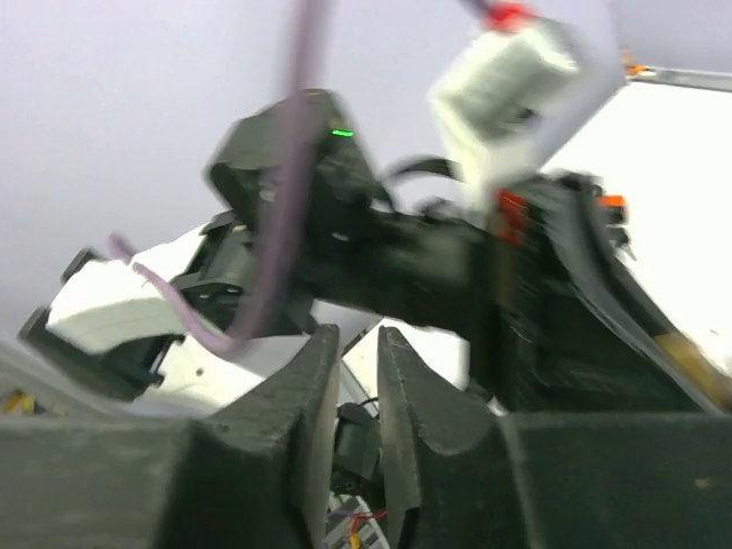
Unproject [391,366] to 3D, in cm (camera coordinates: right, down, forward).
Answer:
(0.6, 2.0, 10.7)

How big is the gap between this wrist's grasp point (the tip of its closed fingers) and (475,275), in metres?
0.078

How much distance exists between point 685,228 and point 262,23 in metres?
0.595

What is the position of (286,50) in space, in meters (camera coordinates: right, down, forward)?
(-0.102, -0.288, 0.636)

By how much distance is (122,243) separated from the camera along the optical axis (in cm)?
65.1

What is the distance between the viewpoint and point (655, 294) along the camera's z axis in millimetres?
600

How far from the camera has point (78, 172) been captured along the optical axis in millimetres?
599

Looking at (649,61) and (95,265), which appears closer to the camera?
(95,265)

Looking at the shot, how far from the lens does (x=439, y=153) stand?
795 mm

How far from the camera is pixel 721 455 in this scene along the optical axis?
32 millimetres

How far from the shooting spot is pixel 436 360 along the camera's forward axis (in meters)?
0.725

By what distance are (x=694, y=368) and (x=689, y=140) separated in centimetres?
67.5

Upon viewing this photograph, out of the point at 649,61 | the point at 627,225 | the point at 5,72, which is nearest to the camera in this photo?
the point at 5,72

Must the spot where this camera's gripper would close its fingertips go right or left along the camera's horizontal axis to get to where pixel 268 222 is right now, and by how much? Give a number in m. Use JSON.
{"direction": "left", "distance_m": 0.043}

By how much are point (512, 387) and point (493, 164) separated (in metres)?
0.092

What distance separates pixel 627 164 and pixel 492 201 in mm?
680

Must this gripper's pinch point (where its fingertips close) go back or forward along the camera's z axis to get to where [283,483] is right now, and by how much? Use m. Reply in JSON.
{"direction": "back", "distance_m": 0.098}

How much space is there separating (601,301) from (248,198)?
155mm

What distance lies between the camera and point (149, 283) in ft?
1.146

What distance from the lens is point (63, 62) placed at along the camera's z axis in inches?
21.48

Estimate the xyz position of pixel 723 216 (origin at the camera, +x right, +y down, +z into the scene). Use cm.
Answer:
(44.6, -7.2, 61.2)

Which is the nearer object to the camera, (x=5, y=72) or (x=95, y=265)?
(x=95, y=265)

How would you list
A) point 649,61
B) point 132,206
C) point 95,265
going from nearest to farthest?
point 95,265, point 132,206, point 649,61

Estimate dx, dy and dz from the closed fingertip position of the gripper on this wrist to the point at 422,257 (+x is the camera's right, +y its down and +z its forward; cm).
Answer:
(2.9, -2.6, 7.8)

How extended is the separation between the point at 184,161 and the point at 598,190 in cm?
55.6

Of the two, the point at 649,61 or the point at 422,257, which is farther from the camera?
the point at 649,61

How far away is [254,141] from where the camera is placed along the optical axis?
0.221m
